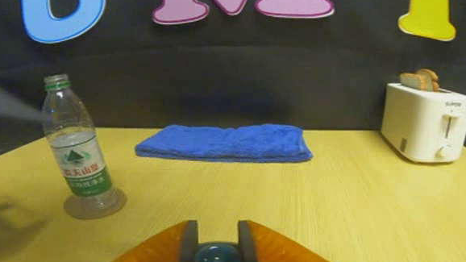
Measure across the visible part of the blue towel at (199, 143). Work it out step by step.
Actual size ~ 32.6 cm
Endpoints: (138, 144), (304, 143)
Size in the image = sqrt((304 - 138)**2 + (144 - 143)**2) = 166 px
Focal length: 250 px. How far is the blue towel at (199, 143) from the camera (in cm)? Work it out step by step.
Depth = focal length * actual size / size in the image = 250 * 32.6 / 166 = 49.1 cm
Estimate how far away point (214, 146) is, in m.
0.471
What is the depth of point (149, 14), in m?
0.434
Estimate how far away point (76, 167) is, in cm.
26.1
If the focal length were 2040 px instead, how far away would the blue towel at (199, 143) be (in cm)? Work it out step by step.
Depth = focal length * actual size / size in the image = 2040 * 32.6 / 166 = 400.6 cm
